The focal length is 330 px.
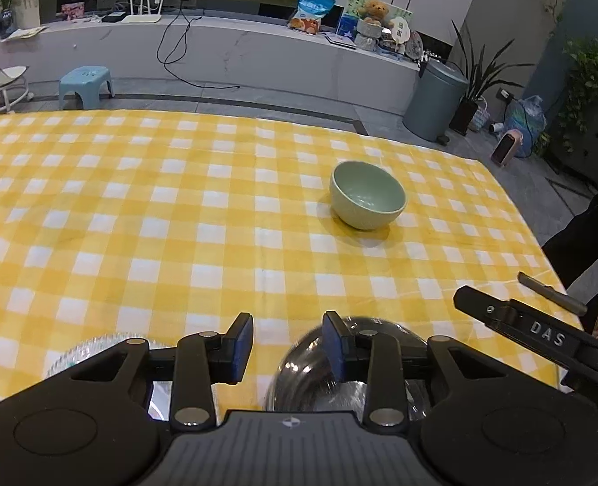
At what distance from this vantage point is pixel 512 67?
168.3 cm

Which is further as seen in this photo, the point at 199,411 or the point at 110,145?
the point at 110,145

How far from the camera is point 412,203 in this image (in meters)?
0.473

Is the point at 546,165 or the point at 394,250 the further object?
the point at 546,165

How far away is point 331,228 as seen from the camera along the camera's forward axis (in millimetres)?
396

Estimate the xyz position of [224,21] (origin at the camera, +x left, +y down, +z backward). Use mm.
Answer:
(366, -1108, -1365)

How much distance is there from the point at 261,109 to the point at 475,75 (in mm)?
1356

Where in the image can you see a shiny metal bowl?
[311, 384]

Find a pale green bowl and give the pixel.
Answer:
[367, 200]

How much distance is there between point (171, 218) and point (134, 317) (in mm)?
126

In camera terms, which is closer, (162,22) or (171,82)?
(162,22)

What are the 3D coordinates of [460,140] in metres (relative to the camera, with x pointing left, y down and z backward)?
(-0.973, -0.611, -1.767)

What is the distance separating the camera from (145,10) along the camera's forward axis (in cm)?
126.0

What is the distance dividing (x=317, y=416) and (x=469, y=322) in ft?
1.164

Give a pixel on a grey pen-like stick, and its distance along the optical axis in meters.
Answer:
(551,292), 0.410 meters

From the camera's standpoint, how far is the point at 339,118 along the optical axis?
59.66 inches

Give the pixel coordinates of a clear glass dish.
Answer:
(80,357)

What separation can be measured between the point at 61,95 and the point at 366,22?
59.54 inches

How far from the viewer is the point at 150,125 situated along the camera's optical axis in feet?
1.497

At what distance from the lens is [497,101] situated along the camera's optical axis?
194.5 centimetres

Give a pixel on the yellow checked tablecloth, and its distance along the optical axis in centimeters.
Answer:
(111, 233), 31.3 centimeters

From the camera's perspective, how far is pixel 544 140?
2.093m
